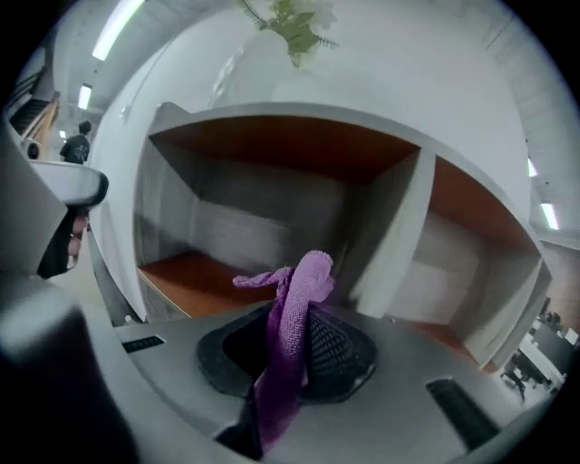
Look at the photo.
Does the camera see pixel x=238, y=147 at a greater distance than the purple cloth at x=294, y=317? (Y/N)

Y

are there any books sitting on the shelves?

no, the shelves look empty.

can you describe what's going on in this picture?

a gripper is holding a twisted purple cloth in front of an empty shelf unit with pale sides and reddish-brown surfaces. there's some greenery up above the shelf, and a person in dark clothes is off in the background on the left. the room has bright ceiling lights and some clutter on the right.

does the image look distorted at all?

yeah, it has a strong fisheye curve with dark corners.

